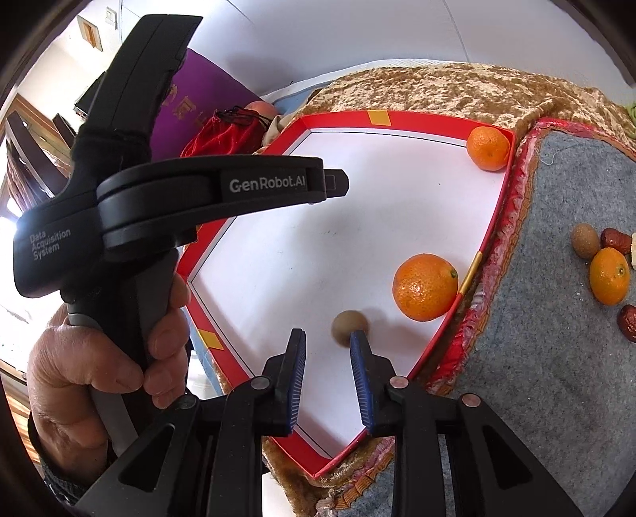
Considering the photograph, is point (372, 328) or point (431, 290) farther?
point (372, 328)

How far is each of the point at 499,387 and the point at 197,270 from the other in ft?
1.017

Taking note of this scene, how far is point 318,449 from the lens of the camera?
12.1 cm

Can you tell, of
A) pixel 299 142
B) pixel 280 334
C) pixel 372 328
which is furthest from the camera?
pixel 299 142

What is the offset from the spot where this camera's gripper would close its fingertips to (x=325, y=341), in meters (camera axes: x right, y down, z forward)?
(-0.001, 0.008, 0.026)

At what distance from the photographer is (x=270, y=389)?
74 millimetres

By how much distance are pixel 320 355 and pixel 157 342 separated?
10.0cm

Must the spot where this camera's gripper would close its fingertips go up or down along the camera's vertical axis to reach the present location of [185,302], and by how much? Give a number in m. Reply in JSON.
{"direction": "up", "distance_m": 0.023}

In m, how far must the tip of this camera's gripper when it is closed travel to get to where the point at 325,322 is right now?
0.032

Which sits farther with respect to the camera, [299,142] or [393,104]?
[299,142]

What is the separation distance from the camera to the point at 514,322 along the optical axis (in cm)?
10.1

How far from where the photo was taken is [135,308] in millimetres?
74

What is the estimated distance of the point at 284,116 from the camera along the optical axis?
1.052 feet

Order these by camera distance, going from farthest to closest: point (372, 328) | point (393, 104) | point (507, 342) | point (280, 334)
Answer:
point (393, 104)
point (280, 334)
point (372, 328)
point (507, 342)

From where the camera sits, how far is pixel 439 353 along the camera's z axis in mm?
110

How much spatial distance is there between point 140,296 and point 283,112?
47.8 centimetres

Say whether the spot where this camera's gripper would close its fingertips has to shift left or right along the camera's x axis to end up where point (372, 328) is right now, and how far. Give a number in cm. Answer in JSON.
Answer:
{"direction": "right", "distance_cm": 2.8}

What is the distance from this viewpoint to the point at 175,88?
0.284 meters

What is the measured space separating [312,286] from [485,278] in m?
0.118

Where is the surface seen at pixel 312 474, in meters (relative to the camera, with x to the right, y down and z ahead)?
(-0.006, 0.103, 0.093)

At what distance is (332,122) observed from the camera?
0.255 meters

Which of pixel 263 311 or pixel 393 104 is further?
pixel 393 104

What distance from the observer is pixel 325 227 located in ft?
0.650

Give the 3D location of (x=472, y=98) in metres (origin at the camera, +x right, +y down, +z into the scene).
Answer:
(0.152, -0.180, 0.169)

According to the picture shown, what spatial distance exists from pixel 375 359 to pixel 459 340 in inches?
2.00

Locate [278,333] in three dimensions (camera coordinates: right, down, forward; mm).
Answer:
(-34, 45, 176)

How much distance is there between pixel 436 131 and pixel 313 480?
0.905ft
